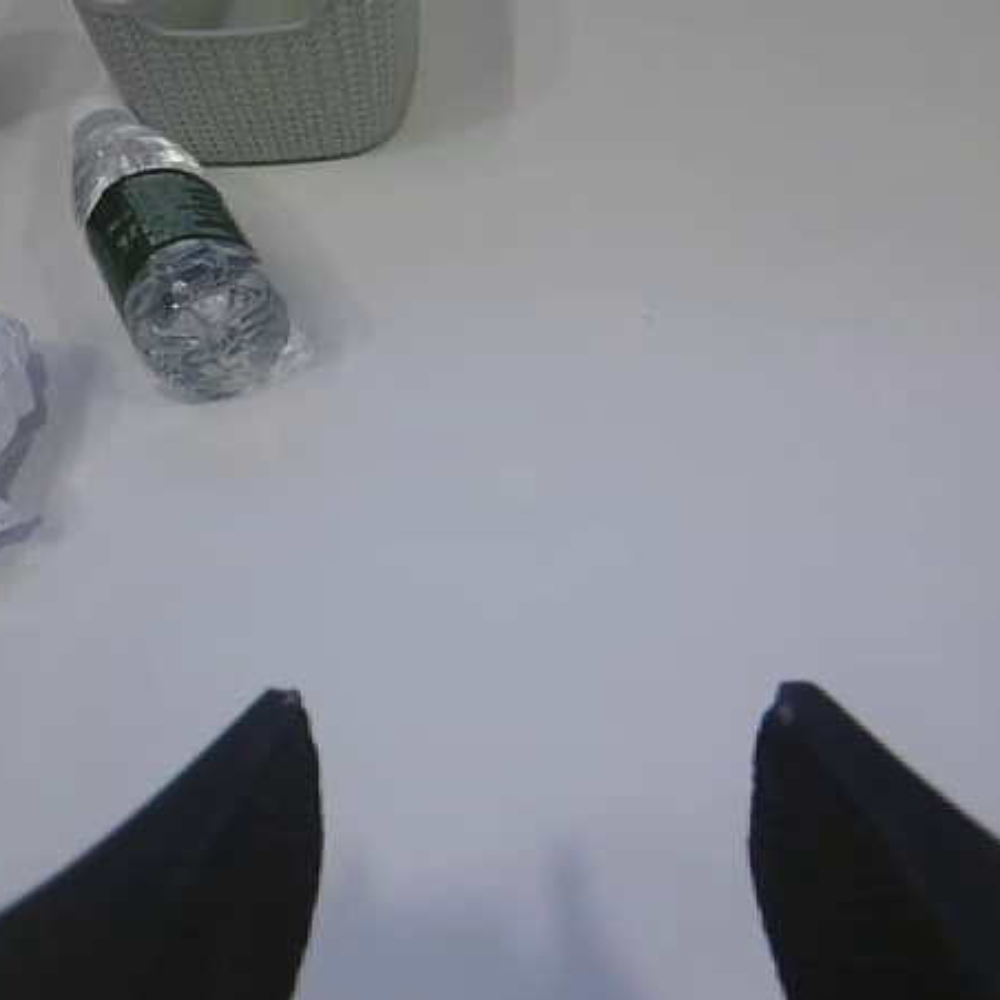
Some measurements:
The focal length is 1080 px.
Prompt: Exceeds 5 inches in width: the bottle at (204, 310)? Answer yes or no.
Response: no

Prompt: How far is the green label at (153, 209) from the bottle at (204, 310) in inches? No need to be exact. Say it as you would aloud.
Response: two inches

